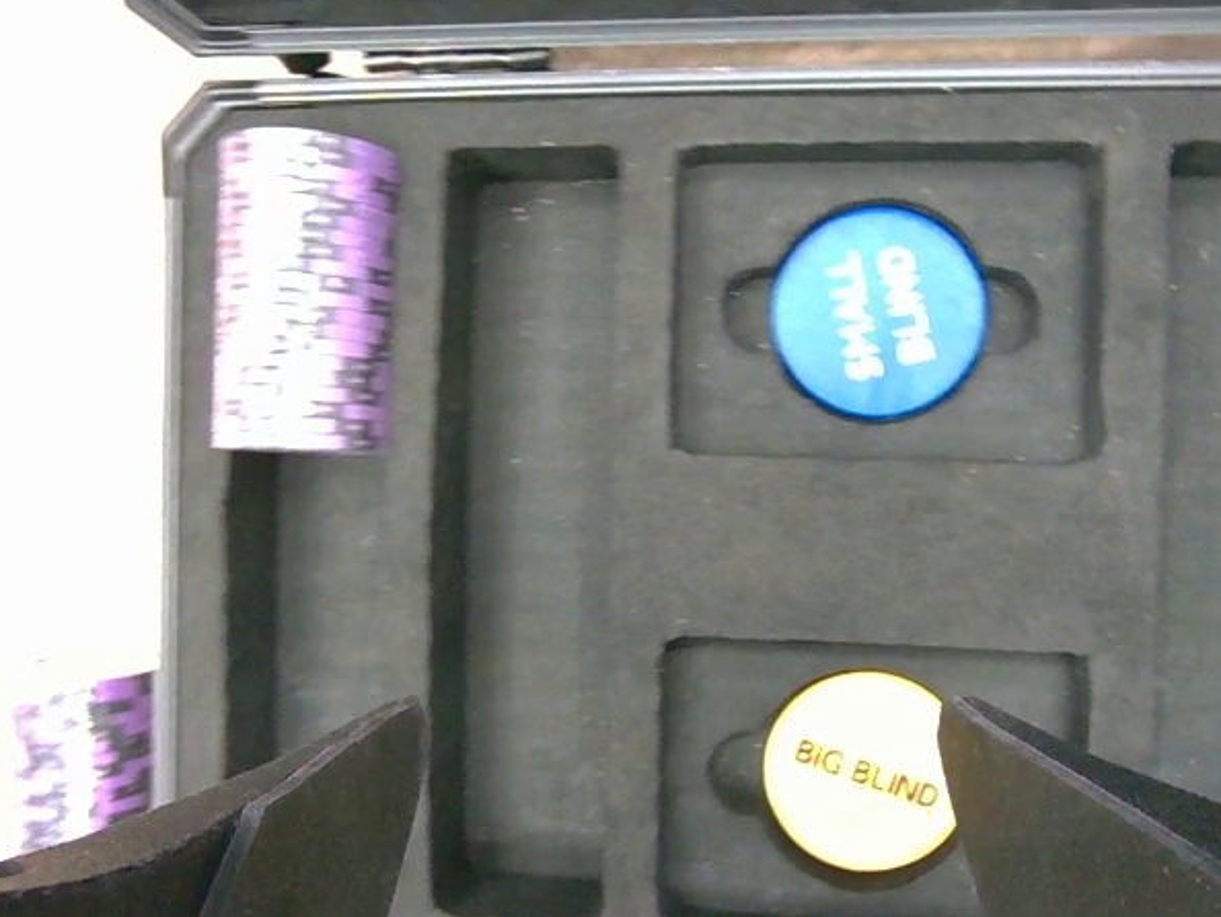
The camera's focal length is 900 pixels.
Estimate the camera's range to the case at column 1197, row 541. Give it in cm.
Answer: 20.5 centimeters
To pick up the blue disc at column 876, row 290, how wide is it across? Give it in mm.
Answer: 49 millimeters
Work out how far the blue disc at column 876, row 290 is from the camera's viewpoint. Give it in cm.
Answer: 20.7 centimeters
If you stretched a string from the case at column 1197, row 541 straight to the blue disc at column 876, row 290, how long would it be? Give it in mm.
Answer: 94 millimeters
